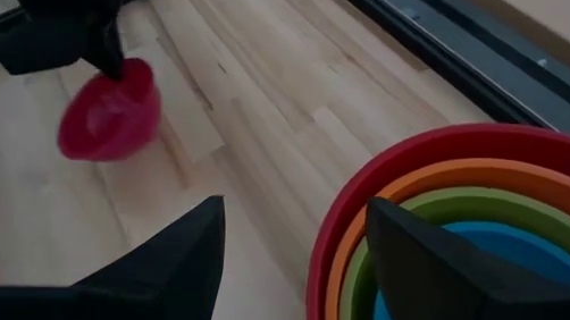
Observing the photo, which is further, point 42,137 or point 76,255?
point 42,137

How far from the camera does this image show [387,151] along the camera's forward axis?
0.27m

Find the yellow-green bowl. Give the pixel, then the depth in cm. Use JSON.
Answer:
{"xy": [459, 212], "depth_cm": 27.9}

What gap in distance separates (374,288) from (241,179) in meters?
0.17

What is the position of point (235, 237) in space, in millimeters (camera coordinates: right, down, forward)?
(-48, 74, 352)

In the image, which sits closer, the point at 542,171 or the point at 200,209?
the point at 200,209

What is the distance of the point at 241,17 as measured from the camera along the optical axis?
50.7cm

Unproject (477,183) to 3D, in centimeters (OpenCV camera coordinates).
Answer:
(13.9, 1.7, 27.9)

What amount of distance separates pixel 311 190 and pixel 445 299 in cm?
30.3

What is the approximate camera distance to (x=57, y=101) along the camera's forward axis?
0.44 meters

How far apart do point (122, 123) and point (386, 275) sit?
0.31 m

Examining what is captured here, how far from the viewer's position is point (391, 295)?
9.2 centimetres

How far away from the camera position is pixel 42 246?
353mm

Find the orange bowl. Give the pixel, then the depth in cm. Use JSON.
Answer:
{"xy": [425, 187], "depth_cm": 27.5}

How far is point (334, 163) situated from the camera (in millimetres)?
387

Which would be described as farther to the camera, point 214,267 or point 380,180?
point 380,180

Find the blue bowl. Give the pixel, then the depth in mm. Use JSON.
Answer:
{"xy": [527, 254], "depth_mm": 271}

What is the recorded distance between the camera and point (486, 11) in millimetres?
469

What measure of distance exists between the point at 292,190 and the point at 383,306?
14.9 cm

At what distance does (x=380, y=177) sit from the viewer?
27.0cm
